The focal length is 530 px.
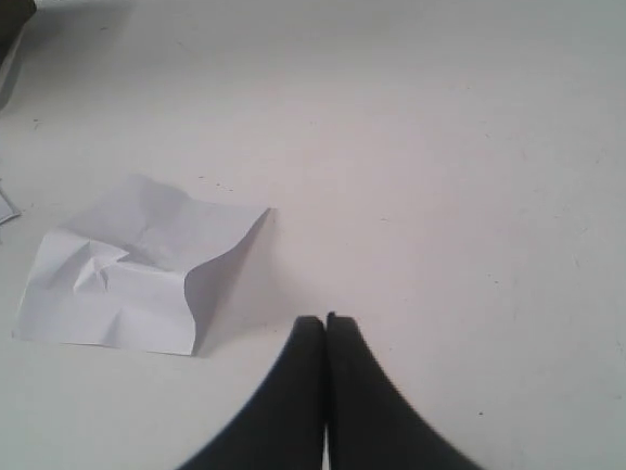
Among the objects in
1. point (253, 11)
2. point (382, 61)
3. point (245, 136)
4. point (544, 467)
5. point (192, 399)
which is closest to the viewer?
point (544, 467)

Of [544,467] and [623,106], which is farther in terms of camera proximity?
[623,106]

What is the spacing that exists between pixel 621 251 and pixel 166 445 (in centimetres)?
26.6

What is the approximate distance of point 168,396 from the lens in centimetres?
26.3

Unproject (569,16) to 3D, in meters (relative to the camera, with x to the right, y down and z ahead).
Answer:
(0.262, -0.223, 0.541)

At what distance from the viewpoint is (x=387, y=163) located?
15.15 inches

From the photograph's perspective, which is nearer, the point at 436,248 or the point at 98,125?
the point at 436,248

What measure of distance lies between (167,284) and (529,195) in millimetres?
235

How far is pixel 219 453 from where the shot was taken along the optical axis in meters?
0.072

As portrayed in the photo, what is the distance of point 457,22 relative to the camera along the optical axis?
54.6cm

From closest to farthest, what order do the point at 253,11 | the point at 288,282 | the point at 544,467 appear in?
the point at 544,467
the point at 288,282
the point at 253,11

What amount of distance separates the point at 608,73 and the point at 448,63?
13.4cm

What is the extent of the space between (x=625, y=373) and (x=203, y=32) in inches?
19.28

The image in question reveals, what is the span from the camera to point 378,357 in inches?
10.64

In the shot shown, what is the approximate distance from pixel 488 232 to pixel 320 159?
0.133m

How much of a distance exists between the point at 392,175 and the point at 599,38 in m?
0.292

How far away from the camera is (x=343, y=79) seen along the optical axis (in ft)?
1.561

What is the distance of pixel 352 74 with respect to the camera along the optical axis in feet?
1.585

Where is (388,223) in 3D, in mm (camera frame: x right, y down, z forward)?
(48, -8, 339)

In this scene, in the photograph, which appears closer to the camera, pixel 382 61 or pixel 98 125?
pixel 98 125

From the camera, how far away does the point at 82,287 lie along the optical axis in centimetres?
30.3

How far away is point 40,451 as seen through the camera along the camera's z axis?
249mm

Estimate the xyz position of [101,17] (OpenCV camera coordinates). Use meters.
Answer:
(-0.238, -0.244, 0.598)
